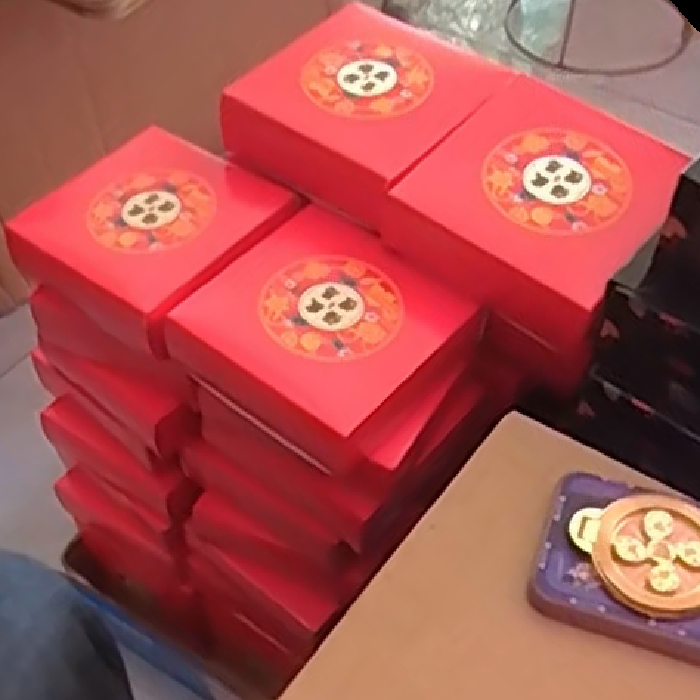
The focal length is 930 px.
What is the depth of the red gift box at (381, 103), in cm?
57.7
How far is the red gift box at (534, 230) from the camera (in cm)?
52.2
